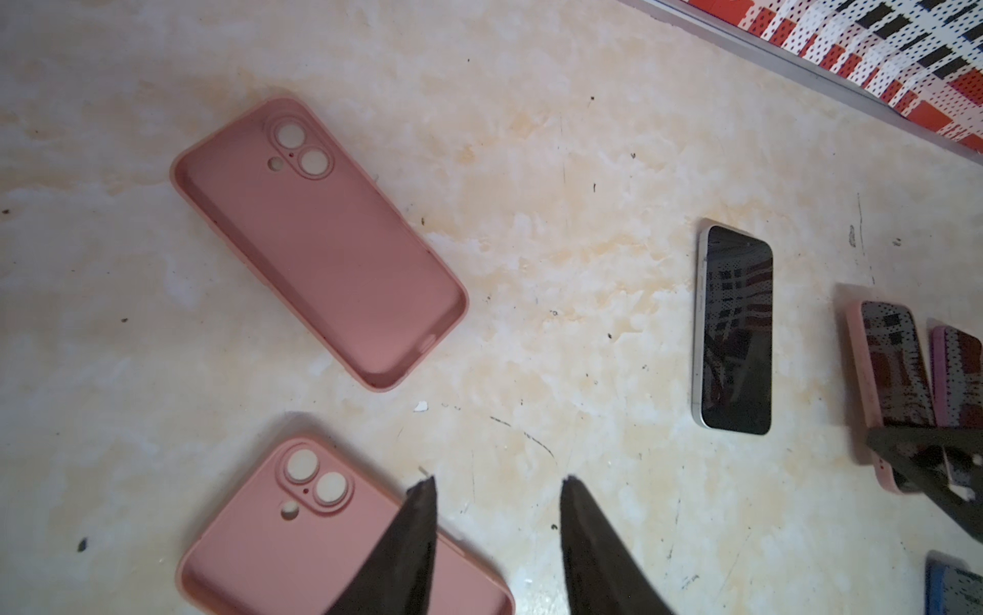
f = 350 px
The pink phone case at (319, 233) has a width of 3 inches.
